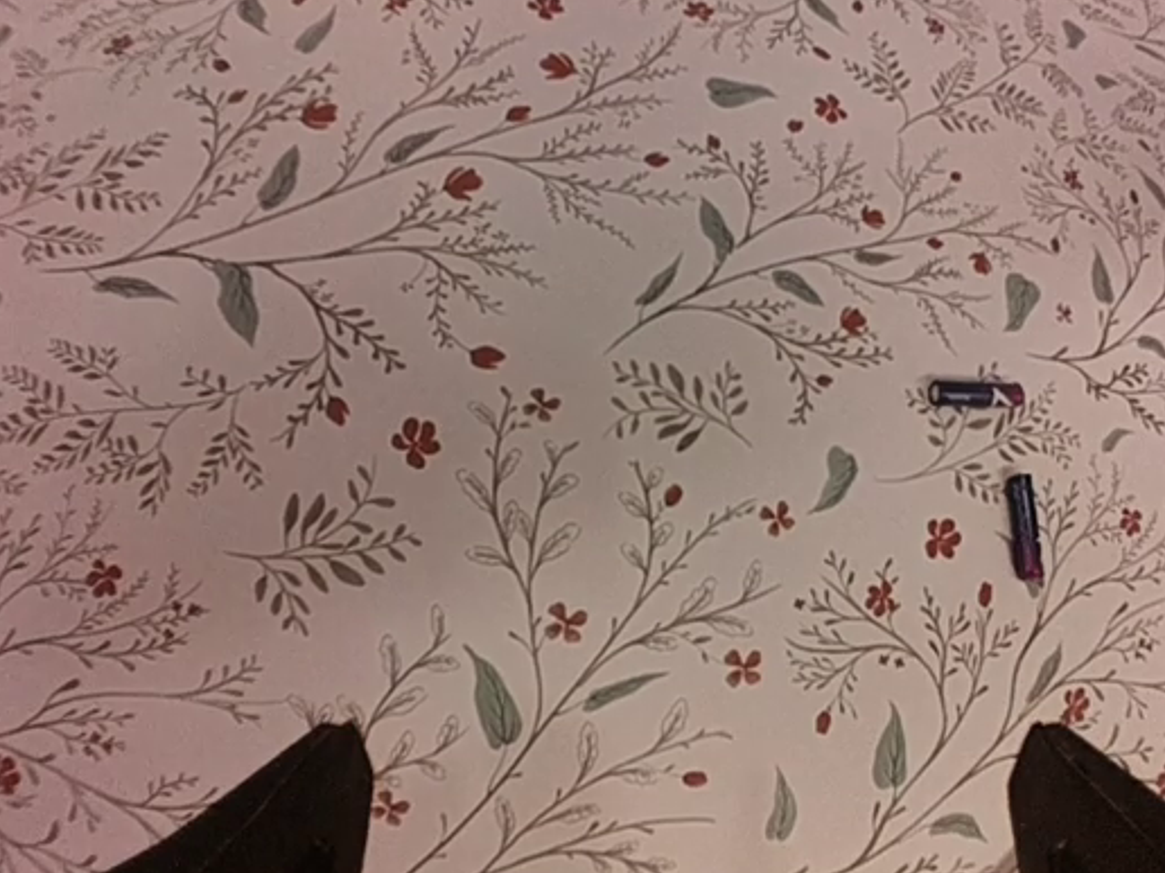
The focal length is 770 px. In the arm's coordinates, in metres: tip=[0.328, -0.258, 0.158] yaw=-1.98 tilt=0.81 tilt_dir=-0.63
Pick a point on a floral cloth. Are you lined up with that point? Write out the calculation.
Floral cloth: at (486, 244)
Where the gripper would land, going straight down: (584, 705)
Offset right in the picture ≈ -0.045 m
Offset up in the picture ≈ 0.165 m
Picture right, in the arm's axes = (cos(yaw), sin(yaw)) = (cos(-1.98), sin(-1.98)) = (-0.398, -0.917)
Picture up, in the arm's axes = (-sin(yaw), cos(yaw)) = (0.917, -0.398)
Move = offset right × picture right + offset up × picture up = -0.045 × (-0.398, -0.917) + 0.165 × (0.917, -0.398) = (0.169, -0.024) m
Goal = tip + move = (0.328, -0.258) + (0.169, -0.024) = (0.497, -0.282) m
Length of the move = √(0.169² + (-0.024)²) = 0.171 m
Lined up (within 0.02 m)? 0.171 ≥ 0.02, so no
